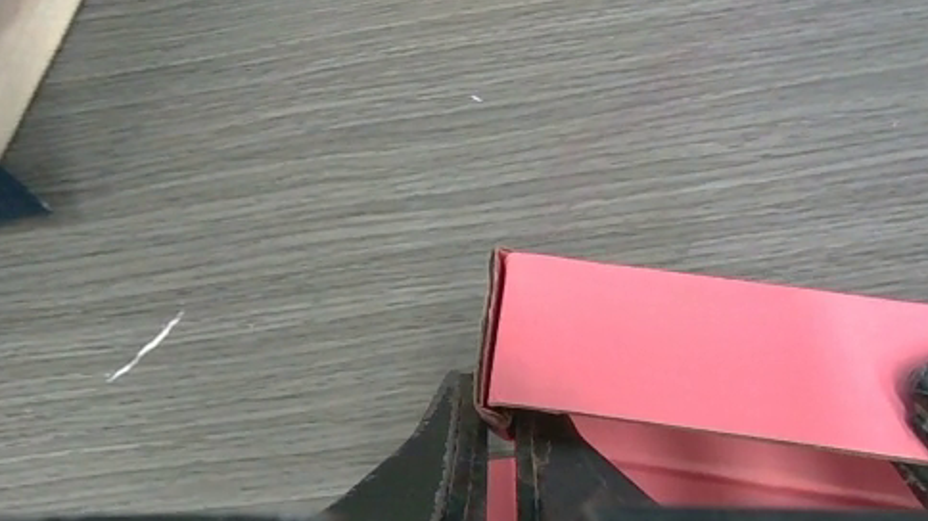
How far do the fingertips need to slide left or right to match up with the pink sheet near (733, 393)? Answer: 1.2 inches to the right.
